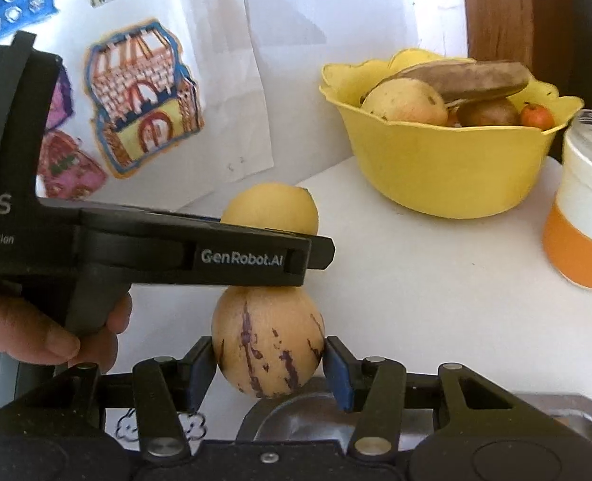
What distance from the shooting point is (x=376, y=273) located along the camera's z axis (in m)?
0.237

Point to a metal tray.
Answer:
(574, 416)

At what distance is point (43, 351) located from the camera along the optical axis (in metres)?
0.102

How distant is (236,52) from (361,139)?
4.80 inches

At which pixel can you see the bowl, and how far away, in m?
(446, 165), 0.212 m

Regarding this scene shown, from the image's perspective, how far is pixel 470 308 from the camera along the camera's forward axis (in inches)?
7.88

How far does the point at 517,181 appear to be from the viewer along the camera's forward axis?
21.3 cm

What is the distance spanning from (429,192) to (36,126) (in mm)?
236

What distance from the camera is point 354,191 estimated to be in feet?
1.049

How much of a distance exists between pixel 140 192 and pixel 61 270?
0.166 m

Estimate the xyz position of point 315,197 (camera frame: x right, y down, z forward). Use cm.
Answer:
(1.8, -3.9, 32.2)

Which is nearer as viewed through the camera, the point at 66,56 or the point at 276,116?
the point at 66,56

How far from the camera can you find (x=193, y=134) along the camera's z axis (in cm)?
26.1

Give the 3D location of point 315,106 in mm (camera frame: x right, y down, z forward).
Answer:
(20, -127, 321)

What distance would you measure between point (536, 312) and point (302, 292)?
16.2cm

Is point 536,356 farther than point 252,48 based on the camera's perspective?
No

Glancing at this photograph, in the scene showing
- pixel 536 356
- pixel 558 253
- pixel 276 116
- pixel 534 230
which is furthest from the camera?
pixel 276 116

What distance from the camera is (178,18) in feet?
0.702

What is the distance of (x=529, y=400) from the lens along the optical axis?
0.131 meters
